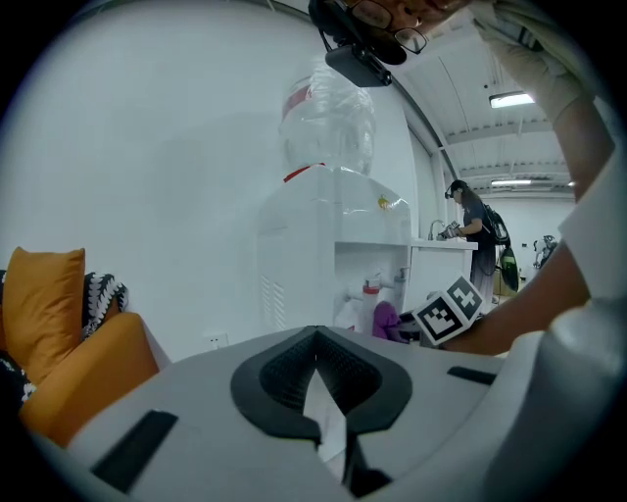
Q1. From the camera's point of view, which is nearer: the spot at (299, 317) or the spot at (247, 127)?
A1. The spot at (299, 317)

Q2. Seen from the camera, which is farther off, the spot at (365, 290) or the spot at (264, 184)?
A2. The spot at (264, 184)

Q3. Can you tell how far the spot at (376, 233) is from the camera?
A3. 24.9 cm

